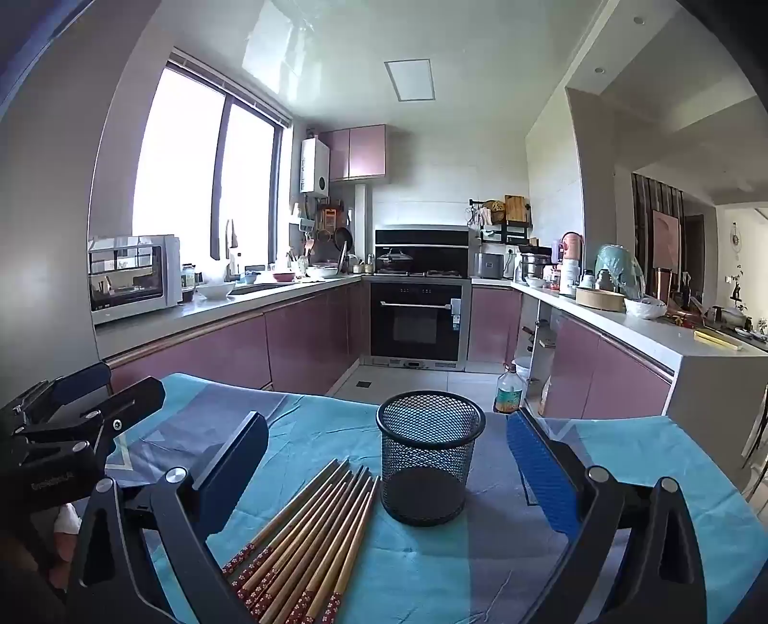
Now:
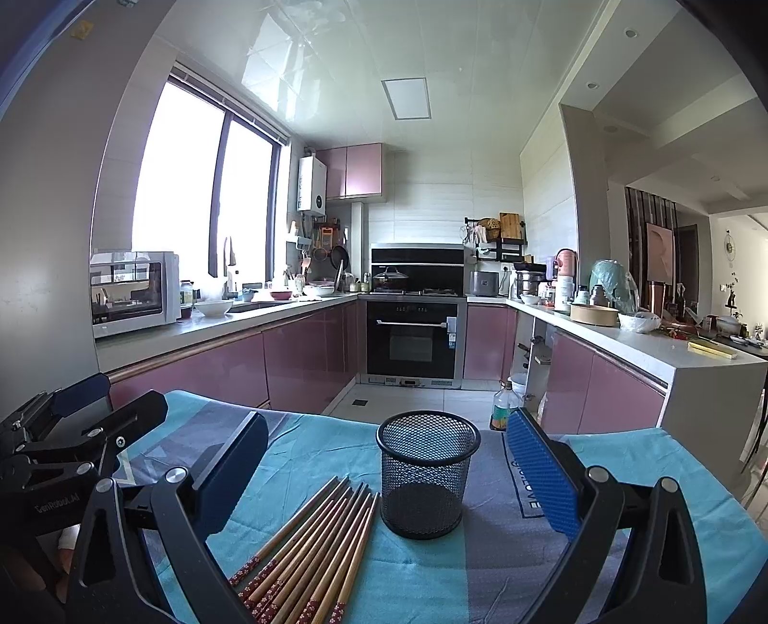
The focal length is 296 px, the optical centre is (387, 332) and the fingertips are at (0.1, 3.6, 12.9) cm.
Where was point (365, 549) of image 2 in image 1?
[364, 536]
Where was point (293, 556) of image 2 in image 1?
[289, 542]
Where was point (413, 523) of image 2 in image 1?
[414, 510]
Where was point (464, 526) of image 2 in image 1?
[467, 513]
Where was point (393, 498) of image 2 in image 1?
[394, 483]
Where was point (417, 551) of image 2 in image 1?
[418, 539]
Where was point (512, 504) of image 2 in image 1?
[517, 490]
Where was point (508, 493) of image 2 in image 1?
[512, 478]
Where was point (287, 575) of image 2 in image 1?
[283, 563]
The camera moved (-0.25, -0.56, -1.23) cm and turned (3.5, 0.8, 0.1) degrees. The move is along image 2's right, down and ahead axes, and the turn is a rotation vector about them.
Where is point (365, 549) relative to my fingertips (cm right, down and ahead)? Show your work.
Same point in image 1: (364, 536)
Lens distortion: too large to triangulate
Estimated depth ≈ 20.4 cm
Right of the camera ≈ -1.9 cm
Down from the camera ≈ 18.7 cm
From the fingertips = (right, down, depth) − fingertips = (-1.9, 18.7, 20.4) − (0.1, 3.6, 12.9) = (-2.0, 15.1, 7.5) cm
Would closing now pinch that exact spot? no
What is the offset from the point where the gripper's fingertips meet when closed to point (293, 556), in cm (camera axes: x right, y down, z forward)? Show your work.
Same point in image 1: (289, 542)
Lens distortion: too large to triangulate
Estimated depth ≈ 18.2 cm
Right of the camera ≈ -7.7 cm
Down from the camera ≈ 18.4 cm
From the fingertips = (right, down, depth) − fingertips = (-7.7, 18.4, 18.2) − (0.1, 3.6, 12.9) = (-7.8, 14.8, 5.3) cm
Would closing now pinch that exact spot? no
